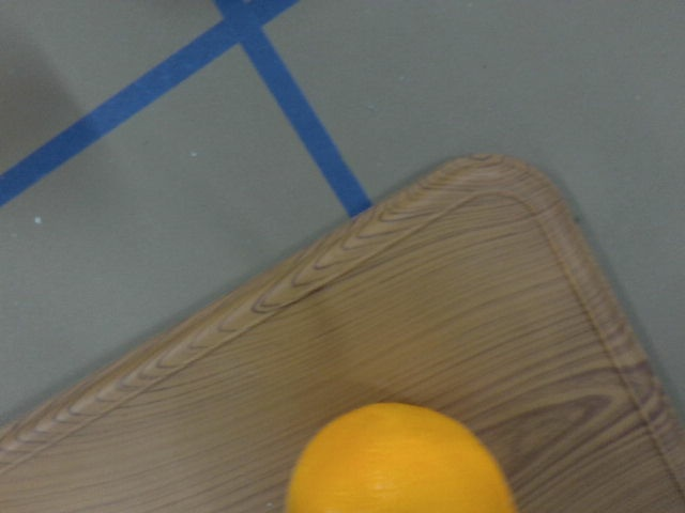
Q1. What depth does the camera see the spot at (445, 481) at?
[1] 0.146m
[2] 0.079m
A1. 1

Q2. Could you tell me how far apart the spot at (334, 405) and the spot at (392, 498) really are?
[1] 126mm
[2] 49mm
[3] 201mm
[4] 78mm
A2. 2

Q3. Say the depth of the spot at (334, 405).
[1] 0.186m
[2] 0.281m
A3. 1

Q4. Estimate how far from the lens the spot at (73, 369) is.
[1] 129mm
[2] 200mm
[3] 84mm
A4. 2

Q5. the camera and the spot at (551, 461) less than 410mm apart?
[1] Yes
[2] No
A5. 1

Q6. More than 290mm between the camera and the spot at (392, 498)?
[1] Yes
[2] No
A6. 2

